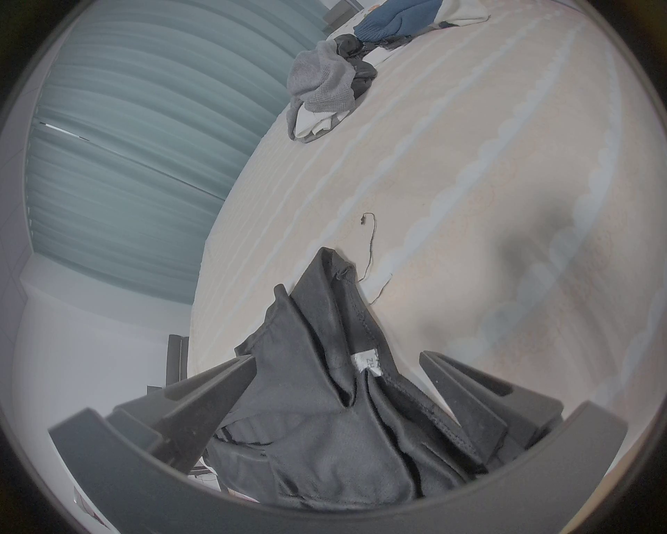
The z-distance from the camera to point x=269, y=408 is 0.161 m.
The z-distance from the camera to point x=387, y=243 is 0.137 m.
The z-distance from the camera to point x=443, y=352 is 0.089 m.
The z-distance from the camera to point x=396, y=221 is 0.136 m.
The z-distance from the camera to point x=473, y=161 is 0.099 m.
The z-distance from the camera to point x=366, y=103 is 0.220 m.
